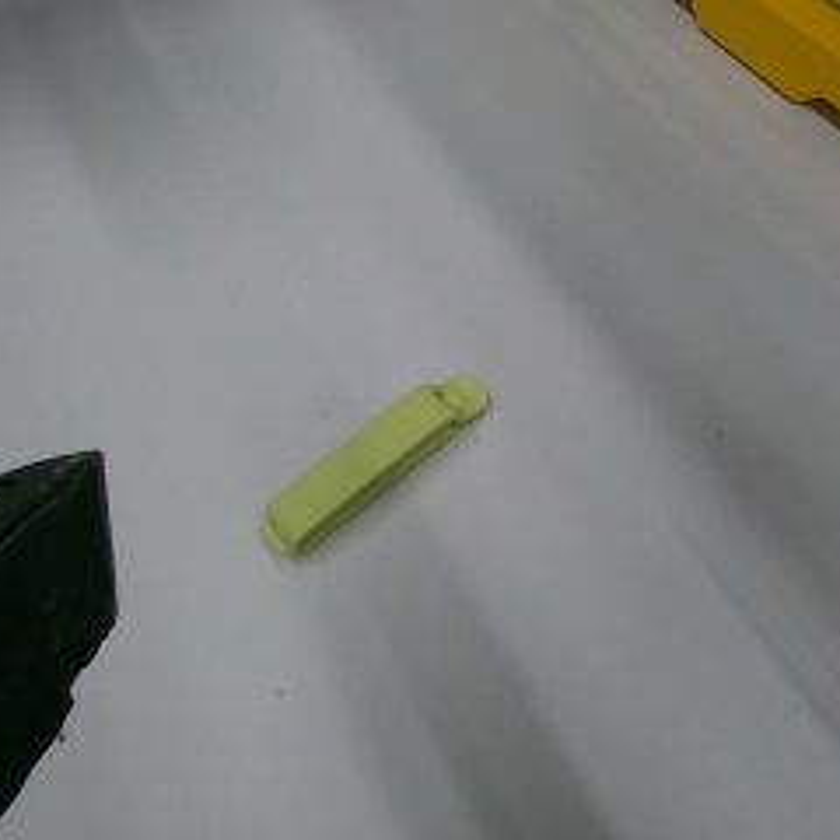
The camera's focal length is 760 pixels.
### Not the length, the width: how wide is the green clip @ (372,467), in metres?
Looks like 0.015 metres.

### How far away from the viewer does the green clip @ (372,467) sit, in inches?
7.5 inches from the camera.

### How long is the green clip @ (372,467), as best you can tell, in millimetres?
About 68 millimetres.

